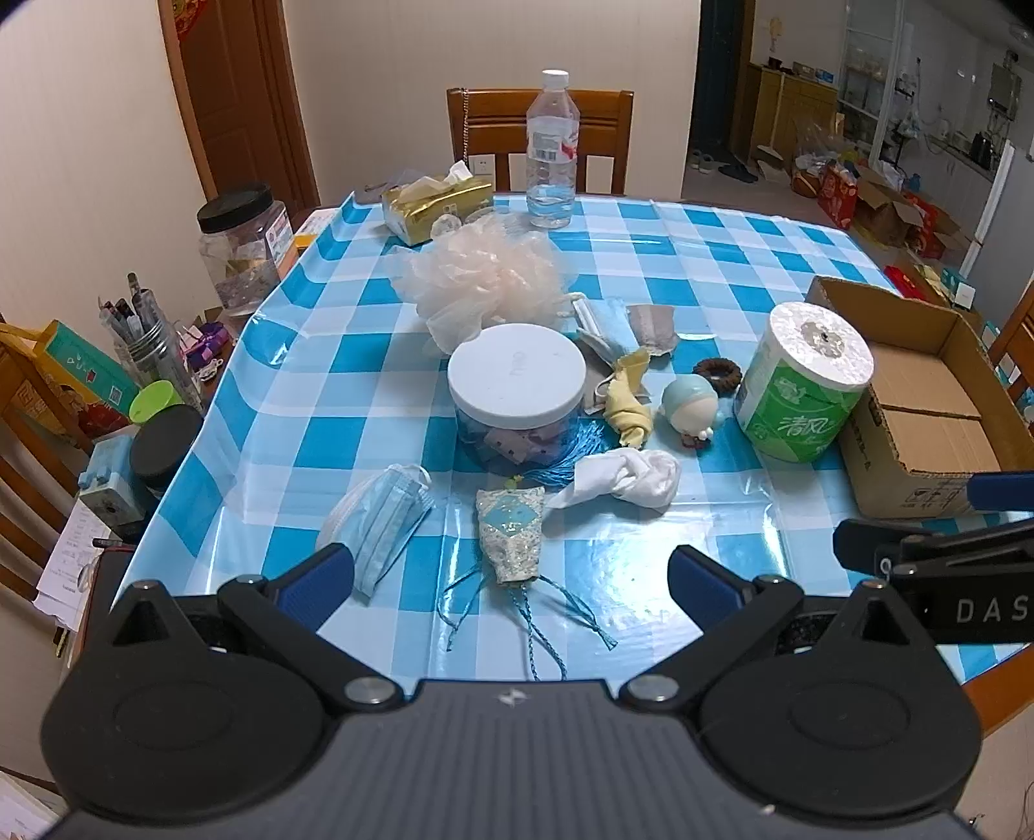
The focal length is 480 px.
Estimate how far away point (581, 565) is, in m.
0.317
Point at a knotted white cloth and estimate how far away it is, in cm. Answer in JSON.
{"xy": [630, 482], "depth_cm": 33.3}
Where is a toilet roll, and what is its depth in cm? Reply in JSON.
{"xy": [802, 382], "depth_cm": 30.5}
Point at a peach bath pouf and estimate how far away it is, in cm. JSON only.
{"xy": [481, 275], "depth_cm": 35.7}
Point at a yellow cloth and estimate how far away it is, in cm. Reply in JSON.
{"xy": [630, 403], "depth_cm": 37.4}
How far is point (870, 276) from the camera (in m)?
0.578
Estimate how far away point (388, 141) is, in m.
1.858
